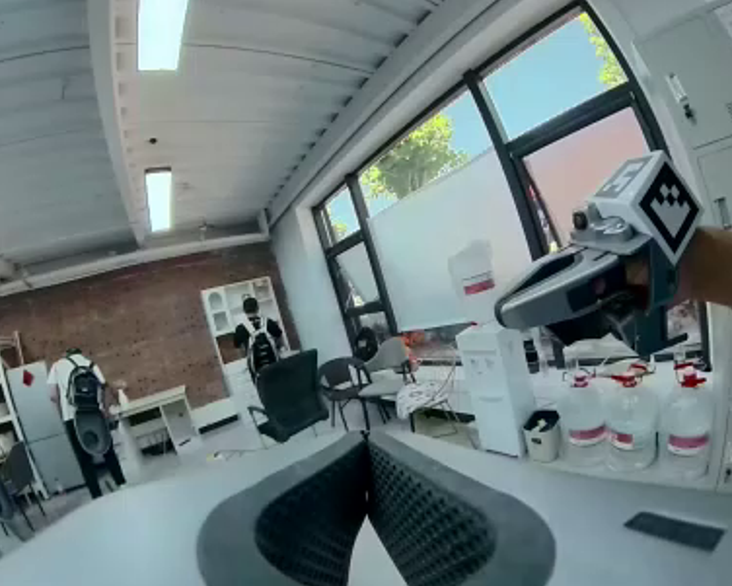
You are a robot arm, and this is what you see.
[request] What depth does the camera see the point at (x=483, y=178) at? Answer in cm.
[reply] 225.5cm.
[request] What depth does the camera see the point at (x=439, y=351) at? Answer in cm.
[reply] 320.3cm.
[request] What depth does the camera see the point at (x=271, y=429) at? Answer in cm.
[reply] 220.0cm.
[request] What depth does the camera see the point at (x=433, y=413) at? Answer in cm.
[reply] 287.7cm.
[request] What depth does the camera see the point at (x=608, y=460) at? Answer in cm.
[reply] 127.5cm.
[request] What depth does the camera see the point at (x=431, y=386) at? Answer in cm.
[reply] 226.9cm.
